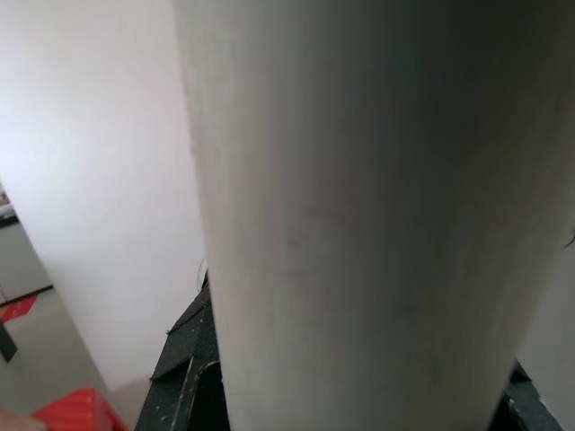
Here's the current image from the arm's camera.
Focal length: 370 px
measured depth of the point at (281, 31): 4.4 cm.
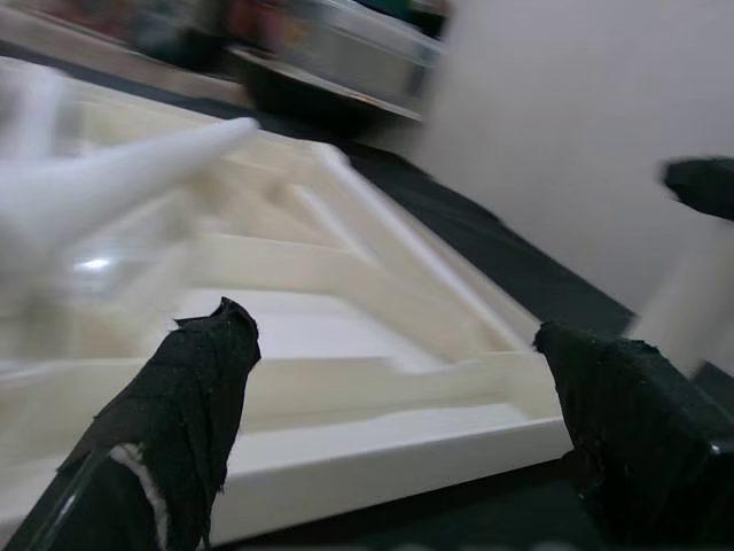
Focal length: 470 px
measured depth of the point at (428, 247): 37.1 cm.
